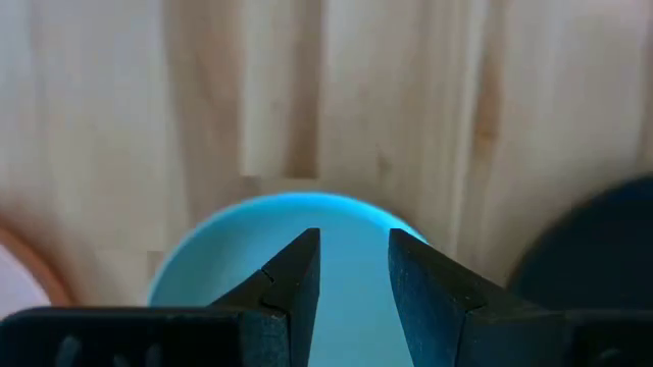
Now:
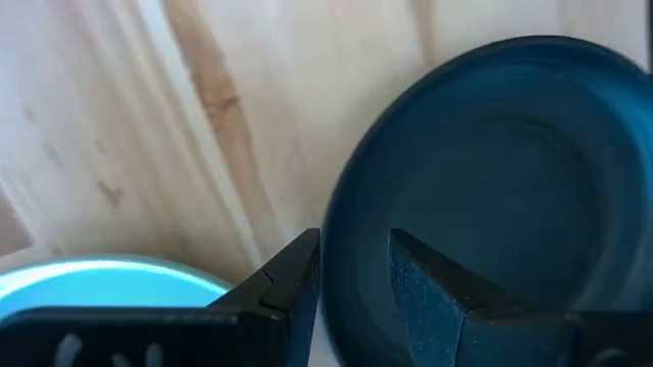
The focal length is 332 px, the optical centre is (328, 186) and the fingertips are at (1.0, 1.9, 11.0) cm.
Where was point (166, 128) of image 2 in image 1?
[441, 137]
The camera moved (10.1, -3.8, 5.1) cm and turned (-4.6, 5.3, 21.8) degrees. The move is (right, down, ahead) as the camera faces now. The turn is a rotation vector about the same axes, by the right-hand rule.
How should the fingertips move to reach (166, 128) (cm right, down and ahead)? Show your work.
Match in image 1: (441, 137)
Lens distortion: small
Corrected for the turn = (441, 137) rotated by (4.6, -5.3, -21.8) degrees = (379, 79)
Parallax in x = 379 − 166 = 213 px
Pixels from centre = 379 − 328 = 51 px
Depth = (focal length × move right − pixels from centre × move ahead) ÷ parallax = (332 × 10.1 − 51 × 5.1) ÷ 213 = (3353.2 − 260.1) ÷ 213 = 3093.1 ÷ 213 = 14.5 cm
Right of the camera = (x − centre x) × depth ÷ focal length = (166 − 328) × 14.5 ÷ 332 = -7.1 cm
Down from the camera = (y − centre y) × depth ÷ focal length = (128 − 186) × 14.5 ÷ 332 = -2.5 cm
Offset = (right, down, depth) − fingertips = (-7.1, -2.5, 14.5) − (1.0, 1.9, 11.0) = (-8.1, -4.4, 3.5) cm
Would the fingertips close on that exact spot? no
